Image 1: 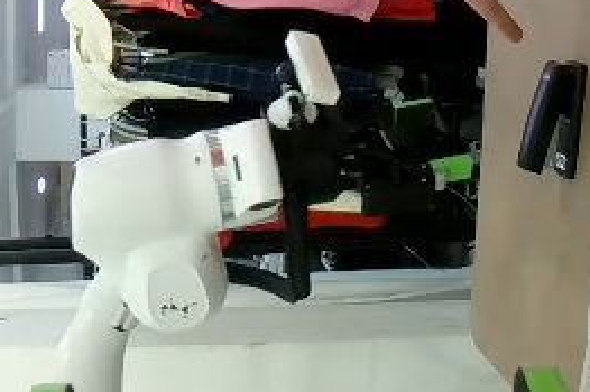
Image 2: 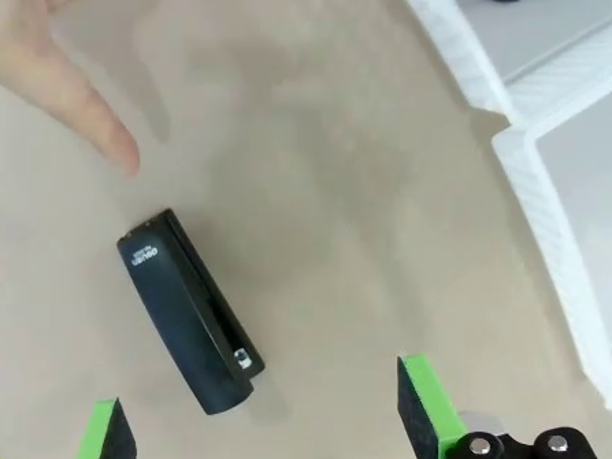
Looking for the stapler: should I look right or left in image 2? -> Left
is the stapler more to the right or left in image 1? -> Right
